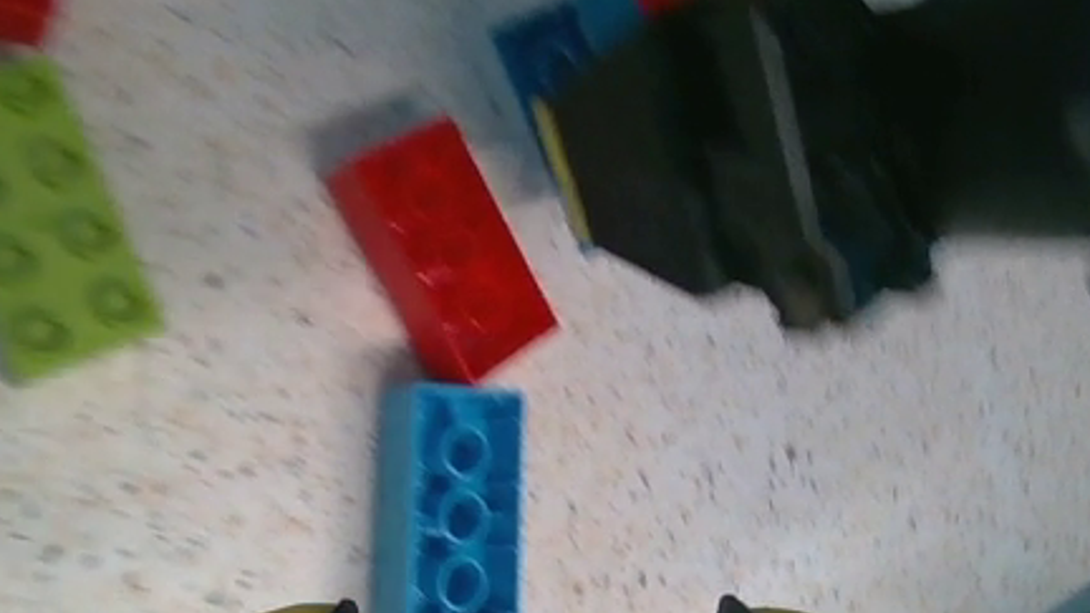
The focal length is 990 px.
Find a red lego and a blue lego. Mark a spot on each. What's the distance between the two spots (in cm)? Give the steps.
Red lego: pixel (442, 245), depth ≈ 25.1 cm
Blue lego: pixel (452, 520), depth ≈ 24.5 cm
Difference in the image plane ≈ 6.9 cm
Depth difference = 25.1 − 24.5 = 0.6 cm
Total distance = √(difference in the image plane² + depth difference²) = √(6.9² + 0.6²) = 6.9 cm
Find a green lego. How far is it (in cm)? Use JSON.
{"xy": [29, 218], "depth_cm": 20.1}
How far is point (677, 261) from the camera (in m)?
0.201
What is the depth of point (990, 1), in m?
0.152
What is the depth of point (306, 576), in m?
0.242
